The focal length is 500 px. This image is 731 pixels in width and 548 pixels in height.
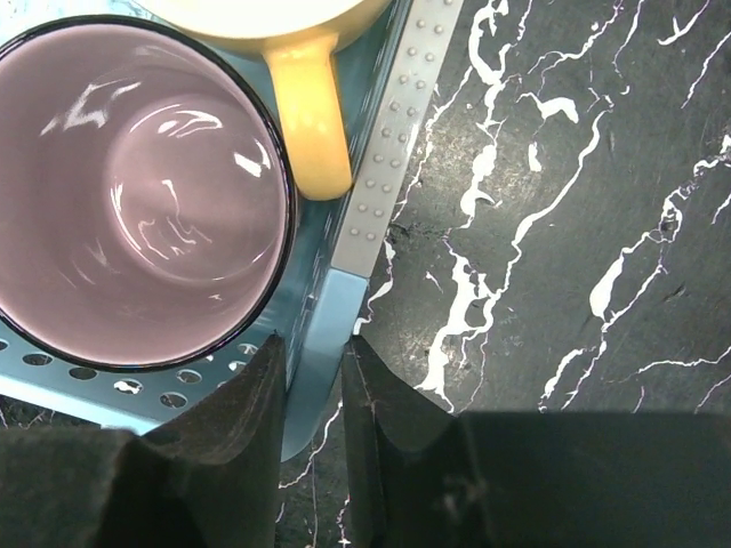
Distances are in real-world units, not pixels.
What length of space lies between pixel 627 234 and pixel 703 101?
0.056 meters

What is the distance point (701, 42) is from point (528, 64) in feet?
0.209

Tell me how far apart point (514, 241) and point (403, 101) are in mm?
101

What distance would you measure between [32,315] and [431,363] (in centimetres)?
15.7

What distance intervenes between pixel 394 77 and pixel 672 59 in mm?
131

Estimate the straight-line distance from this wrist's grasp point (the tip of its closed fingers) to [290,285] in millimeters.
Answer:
58

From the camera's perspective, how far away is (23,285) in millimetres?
127

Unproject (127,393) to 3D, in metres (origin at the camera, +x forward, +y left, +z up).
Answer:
(0.144, 0.073, -0.036)

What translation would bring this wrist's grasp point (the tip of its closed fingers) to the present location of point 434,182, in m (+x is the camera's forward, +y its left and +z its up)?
(0.057, -0.049, 0.056)

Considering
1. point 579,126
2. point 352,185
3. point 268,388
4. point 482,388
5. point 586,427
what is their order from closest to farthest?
point 586,427
point 268,388
point 352,185
point 579,126
point 482,388

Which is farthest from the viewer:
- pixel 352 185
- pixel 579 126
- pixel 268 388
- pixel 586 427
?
pixel 579 126

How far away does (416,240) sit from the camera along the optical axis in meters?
0.211

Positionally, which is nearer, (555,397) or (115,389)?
(115,389)

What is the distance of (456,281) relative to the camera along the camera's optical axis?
0.216 meters

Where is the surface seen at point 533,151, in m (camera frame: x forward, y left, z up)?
(0.204, -0.067, 0.049)

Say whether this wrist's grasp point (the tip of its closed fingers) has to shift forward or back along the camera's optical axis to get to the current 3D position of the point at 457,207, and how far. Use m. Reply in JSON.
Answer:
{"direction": "forward", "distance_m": 0.061}

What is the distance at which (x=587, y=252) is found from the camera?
214 millimetres

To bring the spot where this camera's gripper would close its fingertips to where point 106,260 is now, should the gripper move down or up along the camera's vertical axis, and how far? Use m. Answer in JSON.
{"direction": "up", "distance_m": 0.023}

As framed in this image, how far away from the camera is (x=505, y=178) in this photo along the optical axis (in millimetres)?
206

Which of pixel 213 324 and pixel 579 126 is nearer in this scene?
pixel 213 324

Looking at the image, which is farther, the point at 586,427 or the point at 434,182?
the point at 434,182

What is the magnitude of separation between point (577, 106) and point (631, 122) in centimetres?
2.2

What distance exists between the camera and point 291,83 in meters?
0.112

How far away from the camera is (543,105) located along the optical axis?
0.200 metres

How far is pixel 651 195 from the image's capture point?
0.209m

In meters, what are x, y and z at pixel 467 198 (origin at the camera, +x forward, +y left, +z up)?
(0.208, -0.041, 0.031)

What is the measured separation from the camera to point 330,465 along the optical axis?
0.236 metres
